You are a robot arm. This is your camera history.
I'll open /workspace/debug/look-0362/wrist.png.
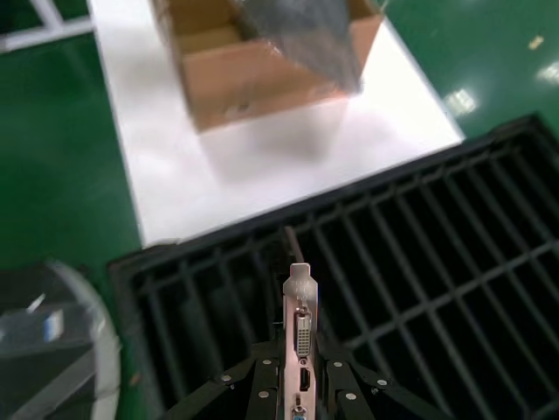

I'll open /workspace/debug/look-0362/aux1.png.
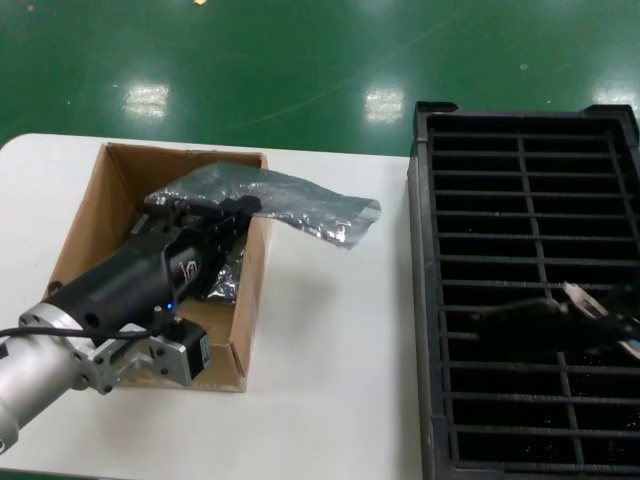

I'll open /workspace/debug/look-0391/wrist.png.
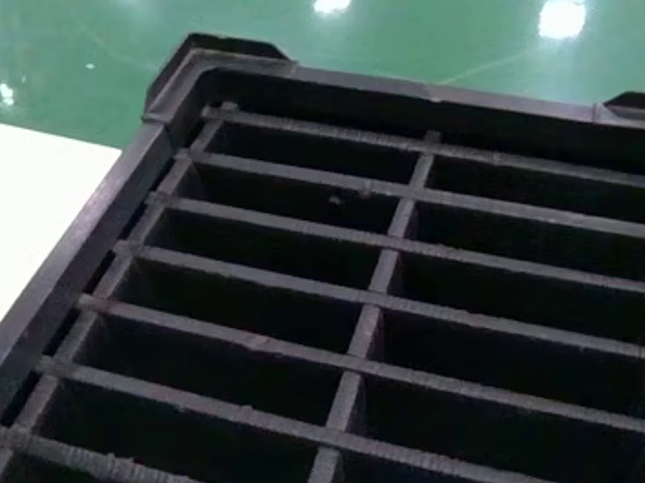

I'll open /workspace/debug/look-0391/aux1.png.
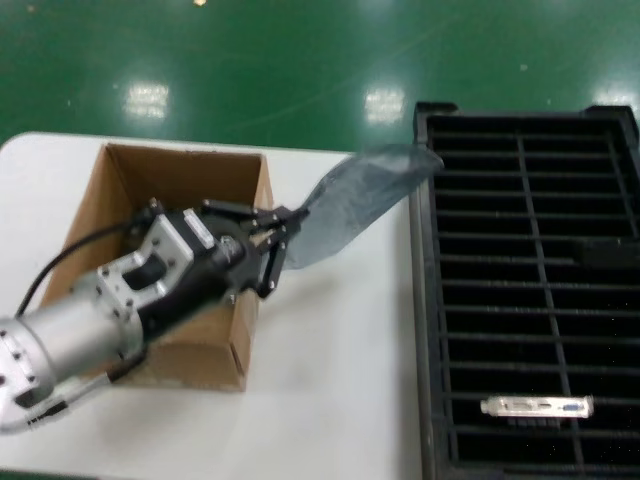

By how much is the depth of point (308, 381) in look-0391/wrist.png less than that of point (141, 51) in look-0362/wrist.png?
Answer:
31.3cm
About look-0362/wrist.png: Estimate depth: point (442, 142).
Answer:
Approx. 63.5cm
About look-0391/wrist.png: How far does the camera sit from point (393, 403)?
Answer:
Approx. 34.1cm
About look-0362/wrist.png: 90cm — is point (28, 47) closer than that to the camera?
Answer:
No
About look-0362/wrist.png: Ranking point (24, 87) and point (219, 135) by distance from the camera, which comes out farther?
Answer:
Point (24, 87)
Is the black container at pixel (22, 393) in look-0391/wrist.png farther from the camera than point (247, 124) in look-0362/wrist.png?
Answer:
No
